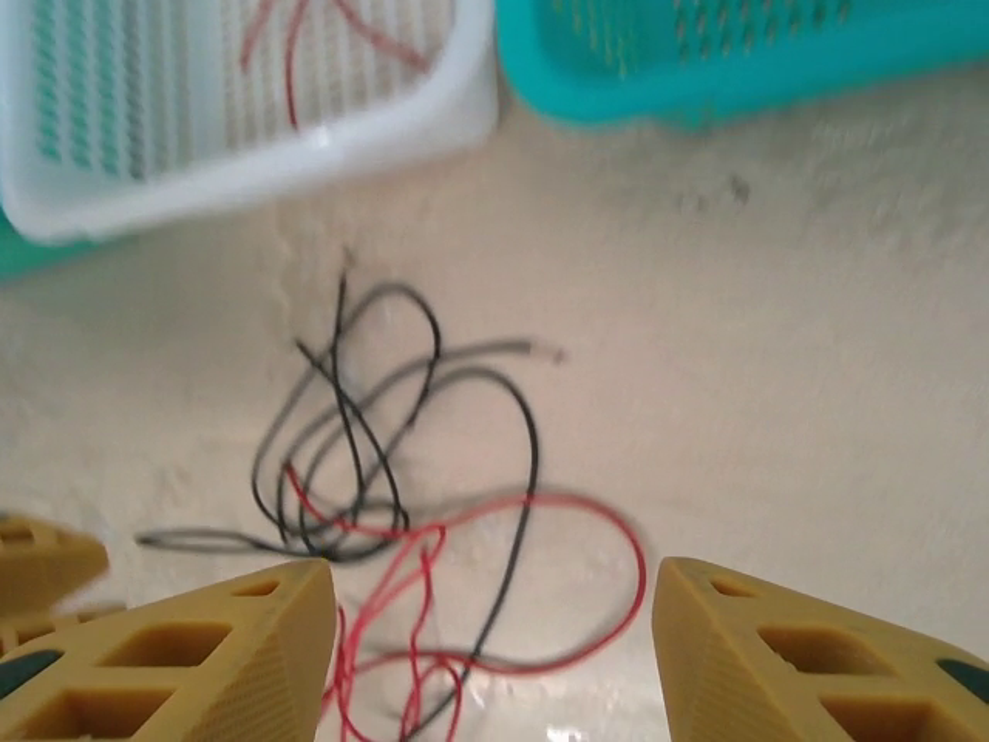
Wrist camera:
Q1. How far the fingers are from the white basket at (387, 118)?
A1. 0.171 metres

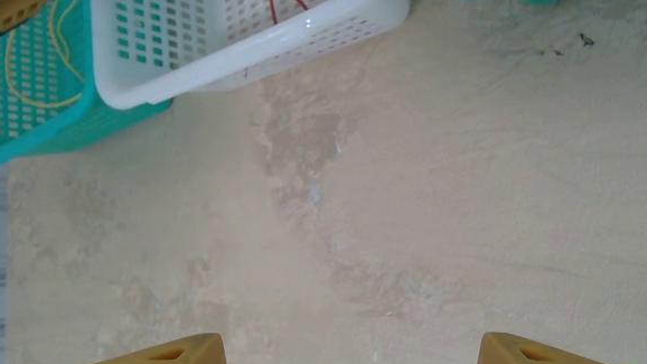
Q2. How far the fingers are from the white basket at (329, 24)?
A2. 0.191 metres

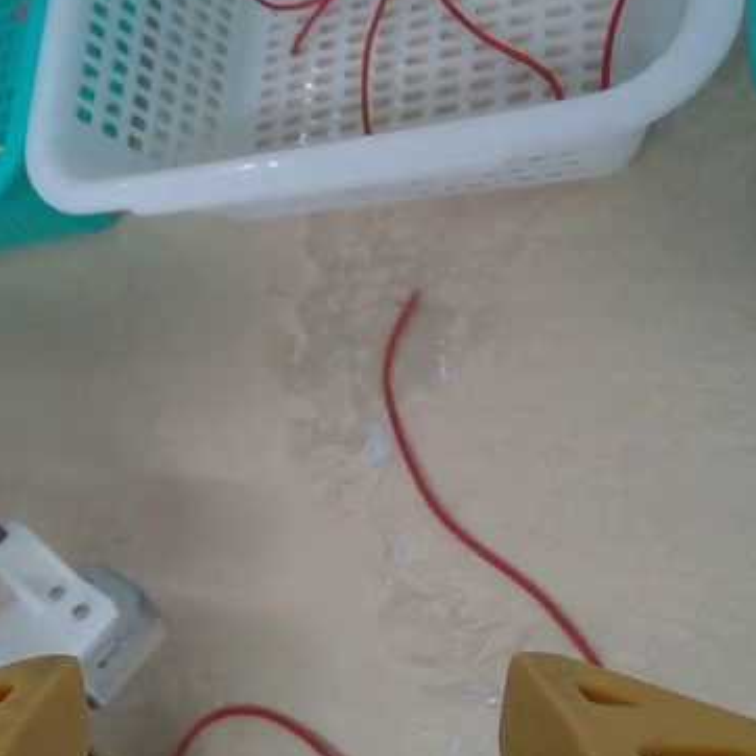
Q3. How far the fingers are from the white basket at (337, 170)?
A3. 0.204 metres

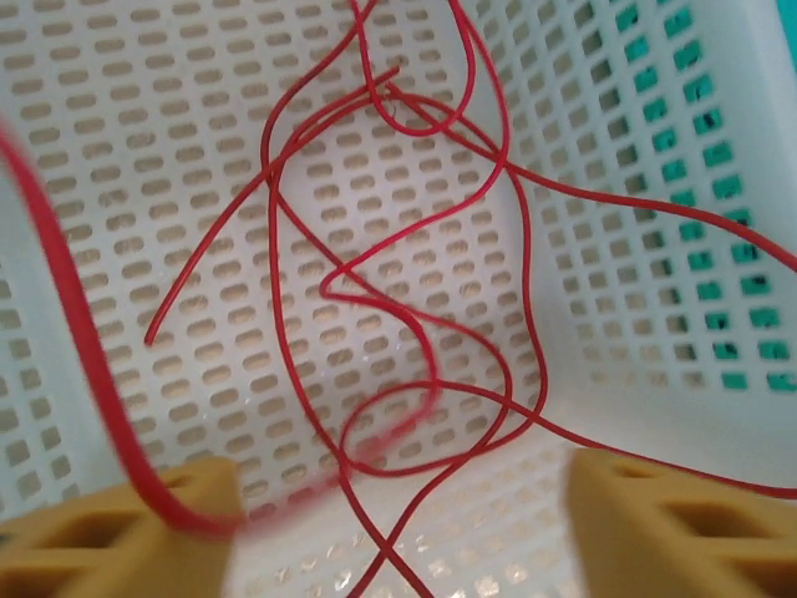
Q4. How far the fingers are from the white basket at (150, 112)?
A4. 0.170 metres

